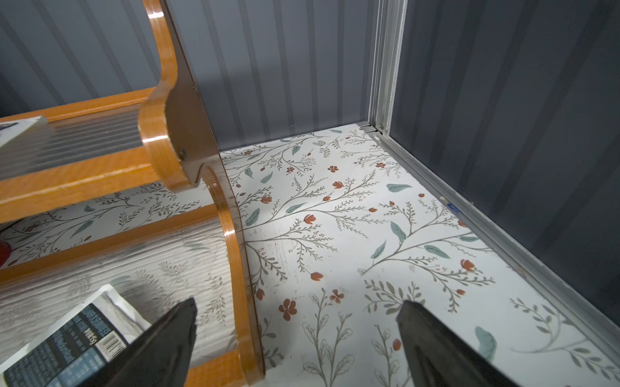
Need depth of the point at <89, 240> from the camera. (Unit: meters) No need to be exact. Approx. 0.28m
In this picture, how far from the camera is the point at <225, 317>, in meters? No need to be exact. Approx. 0.19m
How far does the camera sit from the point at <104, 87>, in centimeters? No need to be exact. Approx. 39cm
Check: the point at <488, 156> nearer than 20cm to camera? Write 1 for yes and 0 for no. 0
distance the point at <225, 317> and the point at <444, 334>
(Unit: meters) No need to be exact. Approx. 0.18m
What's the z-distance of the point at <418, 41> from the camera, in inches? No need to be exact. Approx. 15in
